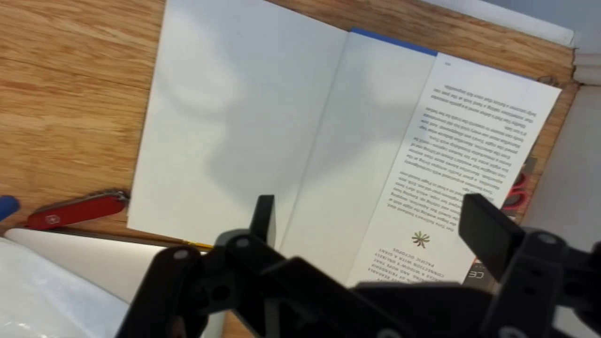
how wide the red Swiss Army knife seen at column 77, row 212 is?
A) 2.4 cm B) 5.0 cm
A
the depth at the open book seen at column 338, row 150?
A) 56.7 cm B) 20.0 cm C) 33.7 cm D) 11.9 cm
C
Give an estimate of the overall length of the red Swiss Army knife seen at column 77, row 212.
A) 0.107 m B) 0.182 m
A
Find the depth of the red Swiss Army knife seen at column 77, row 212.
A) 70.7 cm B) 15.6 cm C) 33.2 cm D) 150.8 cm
C
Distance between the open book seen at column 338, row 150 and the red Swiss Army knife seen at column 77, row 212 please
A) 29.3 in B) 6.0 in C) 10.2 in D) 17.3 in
C
